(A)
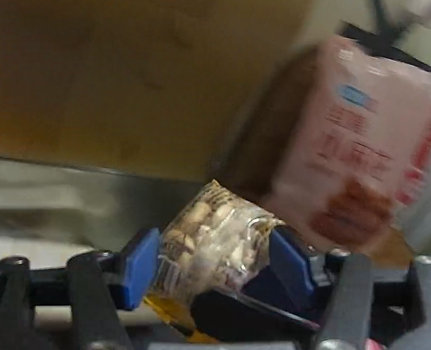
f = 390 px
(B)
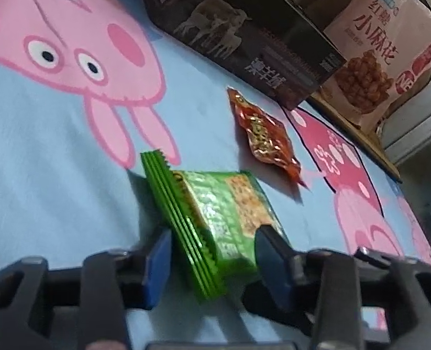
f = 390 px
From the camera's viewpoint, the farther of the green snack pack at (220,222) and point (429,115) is point (429,115).
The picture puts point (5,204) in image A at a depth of 10.0in.
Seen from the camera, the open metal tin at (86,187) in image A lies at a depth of 10.8in.
